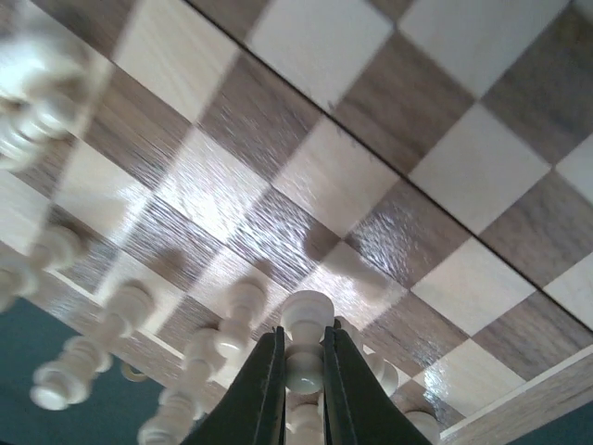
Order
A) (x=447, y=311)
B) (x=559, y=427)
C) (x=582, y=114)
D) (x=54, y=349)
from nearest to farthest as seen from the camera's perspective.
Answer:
(x=582, y=114) < (x=447, y=311) < (x=559, y=427) < (x=54, y=349)

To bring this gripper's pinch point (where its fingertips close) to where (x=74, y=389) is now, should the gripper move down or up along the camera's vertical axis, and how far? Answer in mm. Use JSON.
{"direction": "down", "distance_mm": 17}

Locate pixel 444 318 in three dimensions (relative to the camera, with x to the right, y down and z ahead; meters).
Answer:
(0.055, 0.034, 0.130)

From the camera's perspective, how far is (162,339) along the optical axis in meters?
0.157

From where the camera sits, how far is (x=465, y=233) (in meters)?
0.116

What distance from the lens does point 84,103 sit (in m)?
0.117

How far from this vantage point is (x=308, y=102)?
10.7 cm

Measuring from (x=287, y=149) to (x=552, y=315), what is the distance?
107mm

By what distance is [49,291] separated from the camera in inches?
6.11

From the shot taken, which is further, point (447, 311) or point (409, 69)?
point (447, 311)

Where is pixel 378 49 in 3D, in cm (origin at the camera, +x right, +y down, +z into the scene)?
(2.3, -4.7, 9.8)

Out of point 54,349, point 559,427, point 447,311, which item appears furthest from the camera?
point 54,349

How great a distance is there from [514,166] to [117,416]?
9.79 inches

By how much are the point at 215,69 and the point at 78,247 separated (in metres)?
0.088

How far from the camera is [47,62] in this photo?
0.100 metres

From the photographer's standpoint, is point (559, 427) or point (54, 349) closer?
point (559, 427)

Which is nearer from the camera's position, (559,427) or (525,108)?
(525,108)

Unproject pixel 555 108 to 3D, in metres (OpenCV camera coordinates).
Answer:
(0.072, -0.032, 0.098)

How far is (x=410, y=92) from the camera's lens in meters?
0.102

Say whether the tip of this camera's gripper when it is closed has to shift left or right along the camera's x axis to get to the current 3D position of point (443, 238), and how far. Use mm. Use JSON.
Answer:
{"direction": "right", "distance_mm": 46}

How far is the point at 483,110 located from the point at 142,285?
0.443ft

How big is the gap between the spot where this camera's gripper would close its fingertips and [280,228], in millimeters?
44

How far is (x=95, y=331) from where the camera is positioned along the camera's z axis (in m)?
0.128

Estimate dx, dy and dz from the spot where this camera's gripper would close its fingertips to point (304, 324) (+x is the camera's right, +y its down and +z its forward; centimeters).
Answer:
(0.0, -0.5, 0.6)

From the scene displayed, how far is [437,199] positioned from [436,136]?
0.020 m

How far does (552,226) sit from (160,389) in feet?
0.666

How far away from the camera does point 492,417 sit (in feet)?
0.482
